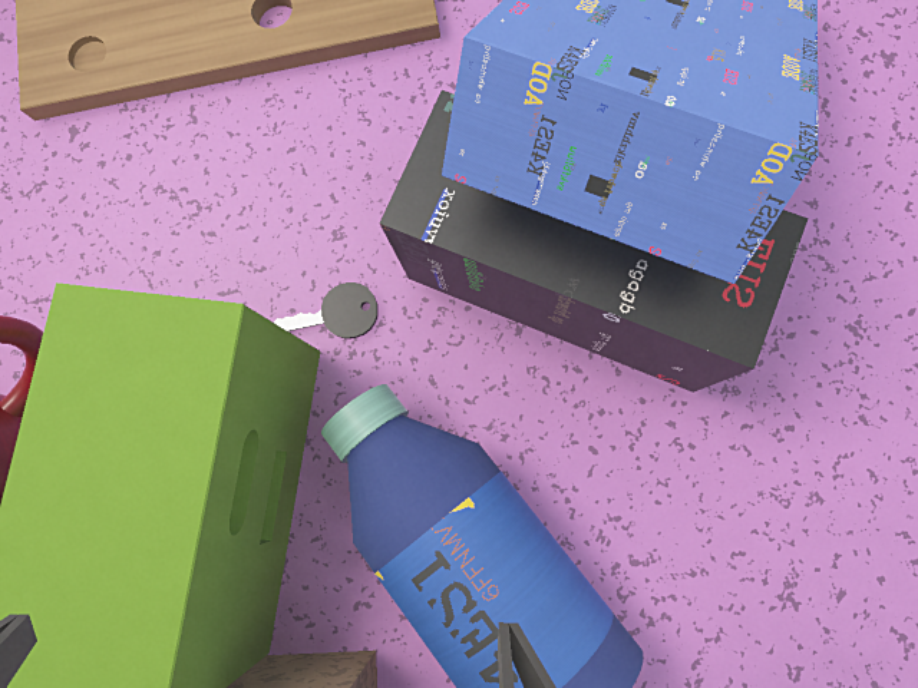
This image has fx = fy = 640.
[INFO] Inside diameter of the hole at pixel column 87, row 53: 1.8 centimeters
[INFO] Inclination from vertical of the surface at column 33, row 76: 90°
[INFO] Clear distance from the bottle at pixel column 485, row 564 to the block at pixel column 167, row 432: 1.5 centimeters
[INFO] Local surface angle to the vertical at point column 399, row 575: 51°
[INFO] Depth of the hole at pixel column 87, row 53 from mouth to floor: 0.4 centimeters
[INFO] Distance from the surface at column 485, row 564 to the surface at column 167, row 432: 10.3 centimeters
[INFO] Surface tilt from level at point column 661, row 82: 33°
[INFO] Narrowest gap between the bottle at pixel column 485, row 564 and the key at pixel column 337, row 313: 3.3 centimeters
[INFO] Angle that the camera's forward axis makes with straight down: 11°
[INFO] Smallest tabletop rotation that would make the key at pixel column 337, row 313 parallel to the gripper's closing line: 3°
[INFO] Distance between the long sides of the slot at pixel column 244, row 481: 1.2 centimeters
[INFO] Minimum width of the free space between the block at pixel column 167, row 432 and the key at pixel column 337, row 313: 0.6 centimeters
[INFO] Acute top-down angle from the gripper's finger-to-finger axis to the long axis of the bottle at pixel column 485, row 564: 51°
